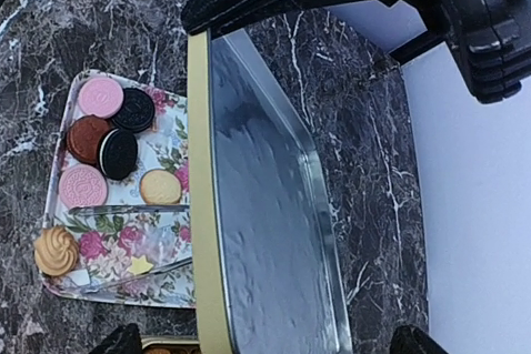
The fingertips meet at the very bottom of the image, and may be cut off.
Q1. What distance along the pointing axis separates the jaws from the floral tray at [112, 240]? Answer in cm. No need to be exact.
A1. approx. 19 centimeters

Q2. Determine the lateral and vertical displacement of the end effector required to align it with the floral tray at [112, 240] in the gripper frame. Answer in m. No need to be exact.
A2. 0.14 meters left / 0.11 meters down

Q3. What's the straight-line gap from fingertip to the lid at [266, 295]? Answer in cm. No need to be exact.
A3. approx. 4 centimeters

